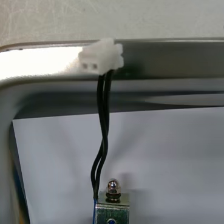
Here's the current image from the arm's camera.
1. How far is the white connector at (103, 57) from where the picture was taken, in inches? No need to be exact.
around 3 inches
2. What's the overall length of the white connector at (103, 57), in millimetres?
around 14 millimetres
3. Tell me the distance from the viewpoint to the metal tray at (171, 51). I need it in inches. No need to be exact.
around 3 inches
